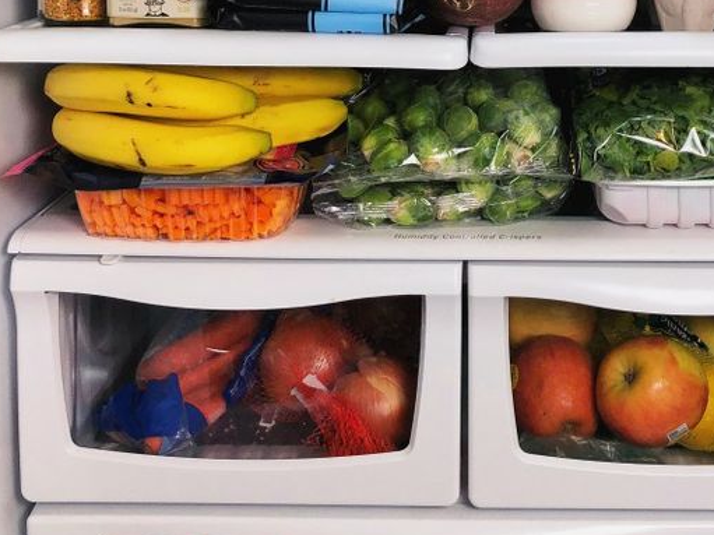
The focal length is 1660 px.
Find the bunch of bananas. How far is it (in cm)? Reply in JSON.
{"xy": [190, 115], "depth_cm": 117.4}
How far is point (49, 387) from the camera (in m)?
1.196
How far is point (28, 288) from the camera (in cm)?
118.3
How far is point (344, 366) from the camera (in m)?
1.222
